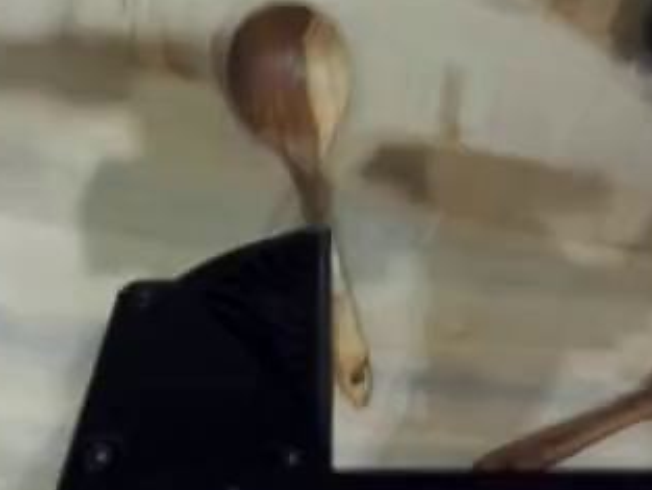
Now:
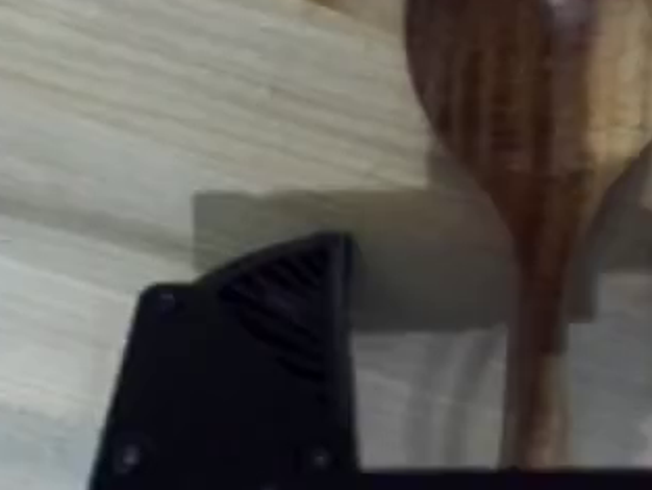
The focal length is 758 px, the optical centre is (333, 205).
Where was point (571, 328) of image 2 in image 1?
[331, 214]
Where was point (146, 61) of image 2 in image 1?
[109, 113]
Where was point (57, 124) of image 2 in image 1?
[68, 149]
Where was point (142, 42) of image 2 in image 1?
[106, 104]
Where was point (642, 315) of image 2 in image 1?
[361, 202]
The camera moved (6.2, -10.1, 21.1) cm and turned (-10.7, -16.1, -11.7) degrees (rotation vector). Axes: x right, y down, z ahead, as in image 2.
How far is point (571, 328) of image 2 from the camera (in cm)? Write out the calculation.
Same point in image 1: (331, 214)
Lens distortion: small
Without the rotation = (331, 214) rotated by (10.7, 16.1, 11.7) degrees = (564, 91)
Disparity in y = 91 - 328 = -237 px
Pixels from centre = 91 - 205 = -114 px
Depth = (focal length * move down - pixels from centre * move ahead) / disparity = (758 * (-10.1) - (-114) * 21.1) / (-237) = (-7655.8 - (-2405.4)) / (-237) = -5250.4 / (-237) = 22.2 cm
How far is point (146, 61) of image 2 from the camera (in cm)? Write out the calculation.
Same point in image 1: (109, 113)
Lens distortion: small
Without the rotation = (109, 113) rotated by (10.7, 16.1, 11.7) degrees = (360, -52)
Disparity in x = 360 - 146 = 214 px
Pixels from centre = 360 - 333 = 27 px
Depth = (focal length * move right - pixels from centre * move ahead) / disparity = (758 * 6.2 - 27 * 21.1) / 214 = (4699.6 - 569.7) / 214 = 4129.9 / 214 = 19.3 cm
